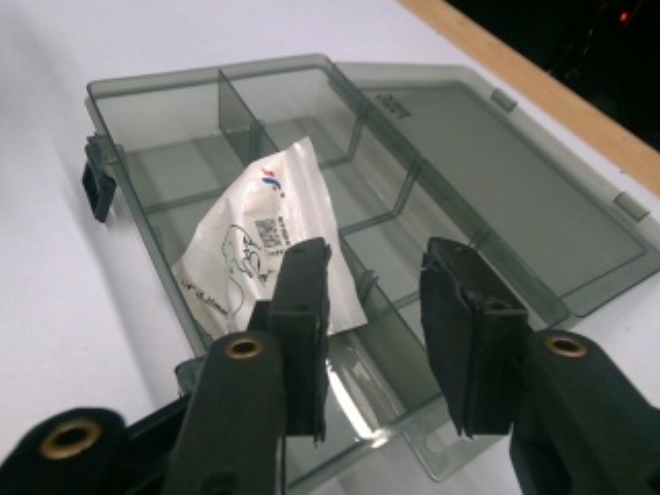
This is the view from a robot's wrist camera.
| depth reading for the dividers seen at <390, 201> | 249 millimetres |
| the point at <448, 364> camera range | 86 millimetres |
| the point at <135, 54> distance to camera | 301 millimetres |
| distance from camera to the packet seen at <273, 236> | 171 millimetres |
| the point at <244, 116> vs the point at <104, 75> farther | the point at <104, 75> |
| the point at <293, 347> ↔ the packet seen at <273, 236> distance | 101 millimetres |
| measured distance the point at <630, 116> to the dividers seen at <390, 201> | 1589 millimetres |
